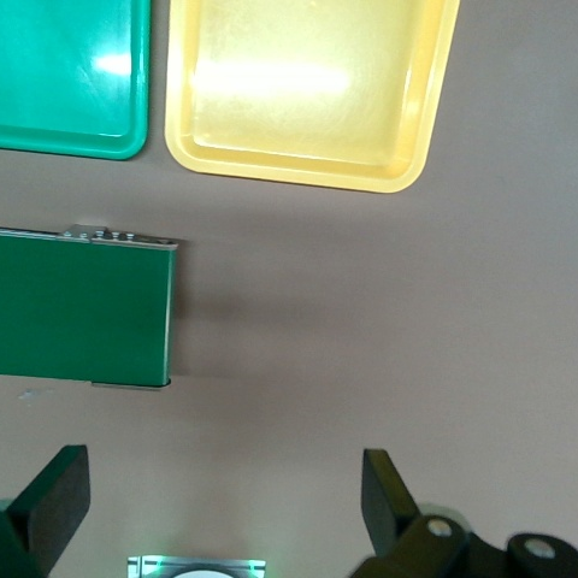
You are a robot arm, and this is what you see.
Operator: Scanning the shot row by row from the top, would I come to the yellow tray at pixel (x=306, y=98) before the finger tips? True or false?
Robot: True.
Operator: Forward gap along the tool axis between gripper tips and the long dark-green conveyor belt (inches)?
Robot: Approx. 11.9 inches.
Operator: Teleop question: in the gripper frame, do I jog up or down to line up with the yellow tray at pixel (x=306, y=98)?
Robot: Go up.
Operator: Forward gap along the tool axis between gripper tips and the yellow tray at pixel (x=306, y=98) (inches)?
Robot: Approx. 13.3 inches.
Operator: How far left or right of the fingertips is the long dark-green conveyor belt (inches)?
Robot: Roughly 8.9 inches left.
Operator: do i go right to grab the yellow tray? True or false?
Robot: true
